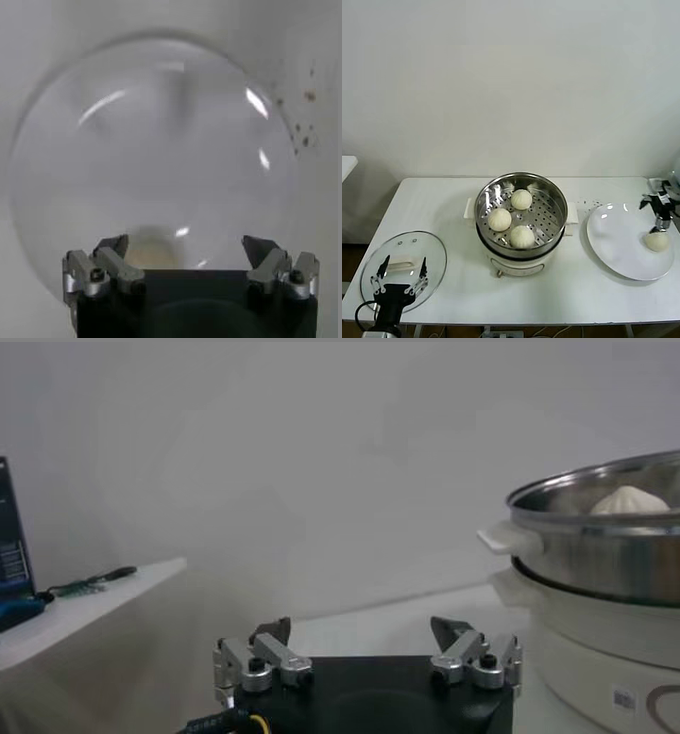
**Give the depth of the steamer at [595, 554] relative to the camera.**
0.281 m

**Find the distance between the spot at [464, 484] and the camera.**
0.678 m

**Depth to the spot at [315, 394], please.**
0.660 m

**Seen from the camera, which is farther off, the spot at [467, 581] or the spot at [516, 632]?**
the spot at [467, 581]

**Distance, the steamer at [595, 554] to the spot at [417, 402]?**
0.459 m

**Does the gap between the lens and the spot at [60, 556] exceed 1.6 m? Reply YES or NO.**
NO

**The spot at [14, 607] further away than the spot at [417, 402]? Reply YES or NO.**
NO

